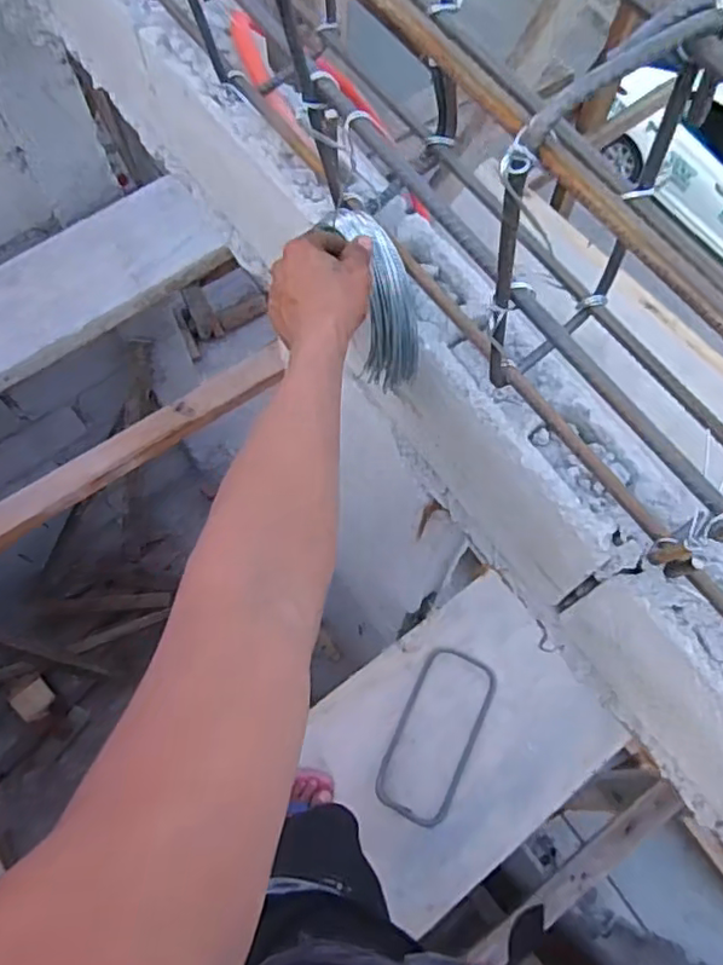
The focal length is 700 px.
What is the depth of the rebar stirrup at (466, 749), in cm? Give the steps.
Edge pixels: (468, 653), (403, 816)
True size ≈ 32.5 cm
Size in the image = √((468 - 403)² + (816 - 653)²) = 175 px
Distance = focal length · true size / size in the image = 700 · 32.5 / 175 = 130.0 cm
